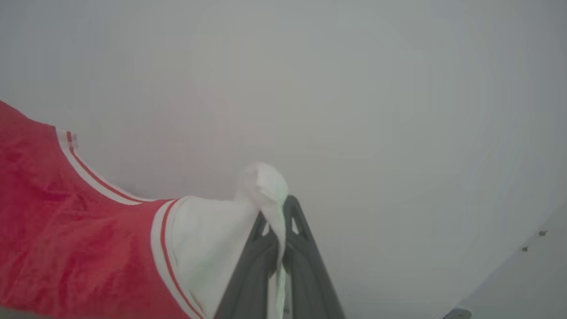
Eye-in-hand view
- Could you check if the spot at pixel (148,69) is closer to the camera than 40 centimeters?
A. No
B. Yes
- B
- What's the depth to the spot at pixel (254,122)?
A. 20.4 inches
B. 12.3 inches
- B
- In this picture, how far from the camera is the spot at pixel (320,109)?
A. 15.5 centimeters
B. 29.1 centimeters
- B
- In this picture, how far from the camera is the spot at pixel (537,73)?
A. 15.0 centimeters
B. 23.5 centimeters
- B
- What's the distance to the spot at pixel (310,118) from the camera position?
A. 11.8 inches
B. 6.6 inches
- A
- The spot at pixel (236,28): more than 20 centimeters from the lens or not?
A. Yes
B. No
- A
